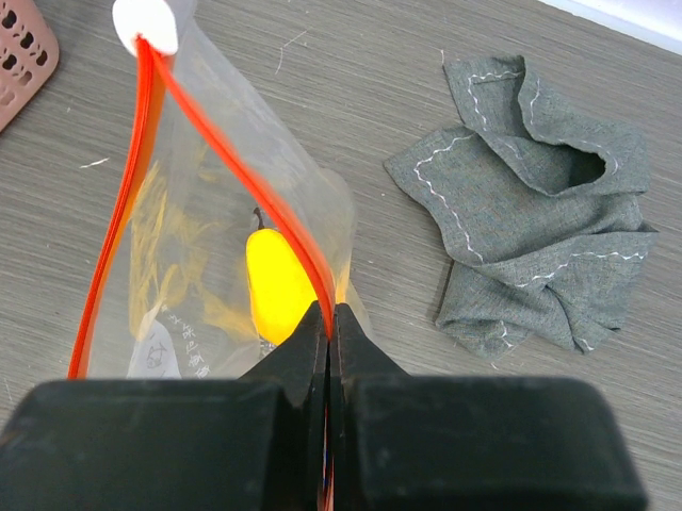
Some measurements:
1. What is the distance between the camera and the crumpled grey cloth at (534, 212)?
~14.4 inches
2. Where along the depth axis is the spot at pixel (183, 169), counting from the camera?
~15.0 inches
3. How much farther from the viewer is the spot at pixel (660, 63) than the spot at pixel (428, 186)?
~2.6 inches
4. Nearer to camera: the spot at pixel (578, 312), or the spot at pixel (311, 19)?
the spot at pixel (578, 312)
